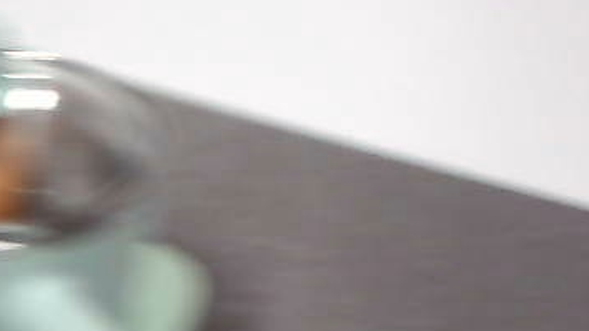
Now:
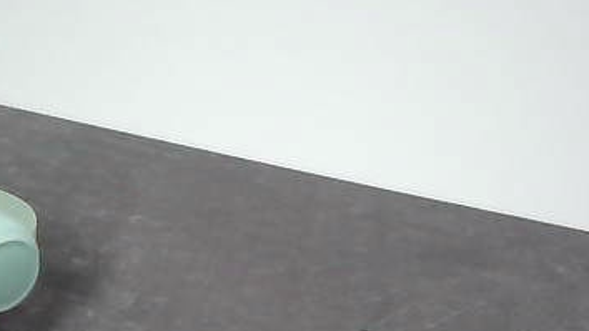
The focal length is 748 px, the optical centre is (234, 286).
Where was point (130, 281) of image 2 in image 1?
out of view
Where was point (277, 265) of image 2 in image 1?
[438, 314]
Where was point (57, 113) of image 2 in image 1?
[218, 108]
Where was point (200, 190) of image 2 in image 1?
[361, 209]
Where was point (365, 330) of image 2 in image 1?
out of view
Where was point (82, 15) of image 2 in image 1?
[250, 10]
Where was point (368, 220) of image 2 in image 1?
[546, 250]
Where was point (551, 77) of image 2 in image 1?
out of view
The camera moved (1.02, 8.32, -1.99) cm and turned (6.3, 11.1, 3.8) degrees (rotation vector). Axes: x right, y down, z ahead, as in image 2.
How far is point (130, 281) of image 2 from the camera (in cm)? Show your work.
In image 1: out of view, so can't triangulate
Depth ~ 46.8 cm
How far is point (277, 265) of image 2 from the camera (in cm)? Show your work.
In image 1: (438, 314)
Lens distortion: small
Without the rotation = (438, 314) rotated by (-6.3, -11.1, -3.8) degrees = (294, 386)
Disparity in y = 386 - 265 = 121 px
Pixels from centre = 386 - 286 = 100 px
Depth = (focal length * move down - pixels from centre * move ahead) / disparity = (748 * 8.32 - 100 * (-1.99)) / 121 = (6223.36 - (-199)) / 121 = 6422.36 / 121 = 53.1 cm
